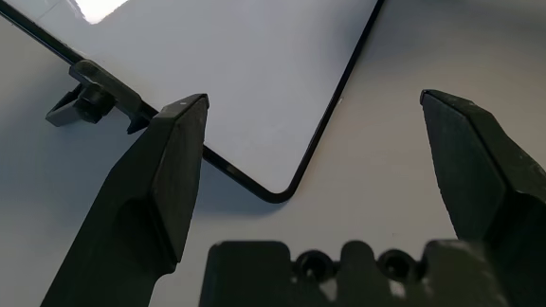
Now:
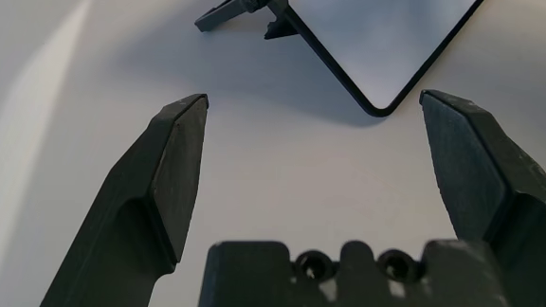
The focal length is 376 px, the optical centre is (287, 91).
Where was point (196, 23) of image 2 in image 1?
[46, 118]
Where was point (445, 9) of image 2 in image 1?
[332, 53]
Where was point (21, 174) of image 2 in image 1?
out of view
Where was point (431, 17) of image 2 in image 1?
[319, 66]
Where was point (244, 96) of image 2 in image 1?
hidden
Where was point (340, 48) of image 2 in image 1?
[220, 135]
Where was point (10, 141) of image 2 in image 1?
out of view
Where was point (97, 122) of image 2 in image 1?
out of view
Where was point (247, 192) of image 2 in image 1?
out of view
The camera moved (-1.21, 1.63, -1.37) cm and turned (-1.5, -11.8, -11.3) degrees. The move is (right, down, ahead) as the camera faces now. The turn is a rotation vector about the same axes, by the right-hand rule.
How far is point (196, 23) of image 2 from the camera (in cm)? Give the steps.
Match in image 1: (46, 118)
Lens distortion: small
With the camera's turn undone = (46, 118) rotated by (1.5, 11.8, 11.3) degrees = (144, 70)
Parallax in x = 144 - 196 = -52 px
Pixels from centre = 144 - 287 = -143 px
Depth = (focal length · move right - pixels from centre · move ahead) / parallax = (376 · (-1.21) - (-143) · (-1.37)) / (-52) = (-454.96 - 195.91) / (-52) = -650.87 / (-52) = 12.5 cm
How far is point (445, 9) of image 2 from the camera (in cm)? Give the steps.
Match in image 1: (332, 53)
Lens distortion: small
With the camera's turn undone = (332, 53) rotated by (1.5, 11.8, 11.3) degrees = (422, 59)
Parallax in y = 59 - 9 = 50 px
Pixels from centre = 59 - 91 = -32 px
Depth = (focal length · move down - pixels from centre · move ahead) / parallax = (376 · 1.63 - (-32) · (-1.37)) / 50 = (612.88 - 43.84) / 50 = 569.04 / 50 = 11.4 cm
